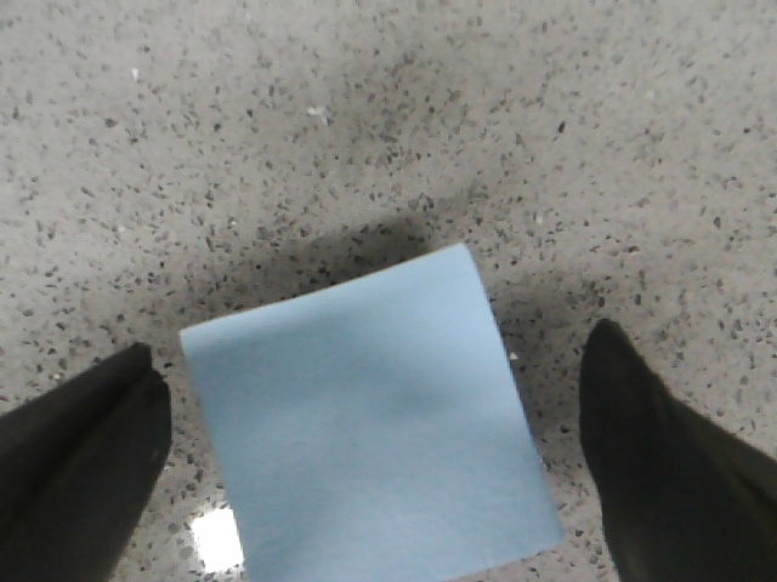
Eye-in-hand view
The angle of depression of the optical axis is 87°.
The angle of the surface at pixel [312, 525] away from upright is 89°.
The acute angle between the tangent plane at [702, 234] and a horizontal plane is 0°.
